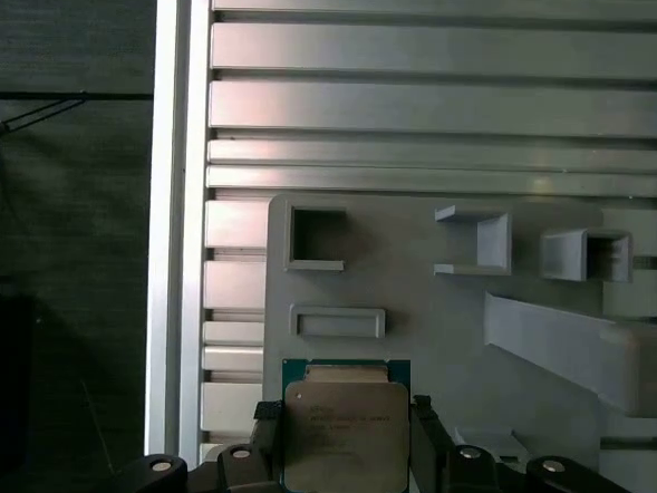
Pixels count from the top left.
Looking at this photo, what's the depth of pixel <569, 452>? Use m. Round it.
0.29 meters.

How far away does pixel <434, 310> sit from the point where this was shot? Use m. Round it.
0.28 meters.

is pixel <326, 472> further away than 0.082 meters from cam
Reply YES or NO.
YES.

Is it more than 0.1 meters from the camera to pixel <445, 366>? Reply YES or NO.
YES.

